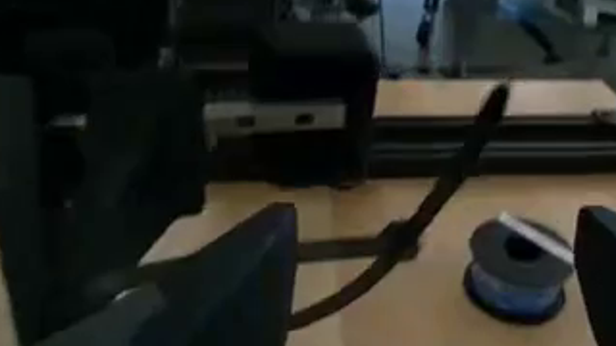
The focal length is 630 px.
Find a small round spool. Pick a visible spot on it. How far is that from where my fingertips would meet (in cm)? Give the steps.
Where the fingertips would meet: pixel (440, 232), depth ≈ 10.9 cm
Small round spool: pixel (518, 266), depth ≈ 38.7 cm
Ahead = object depth - fingertip depth = 38.7 - 10.9 = 27.8 cm
Right of the fingertips ≈ 7.6 cm
Down from the fingertips ≈ 6.8 cm
Straight-line distance = √(ahead² + right² + down²) = √(27.8² + 7.6² + 6.8²) = 29.6 cm
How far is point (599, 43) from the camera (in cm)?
268.5
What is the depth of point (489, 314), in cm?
39.5
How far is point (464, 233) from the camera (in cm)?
46.4
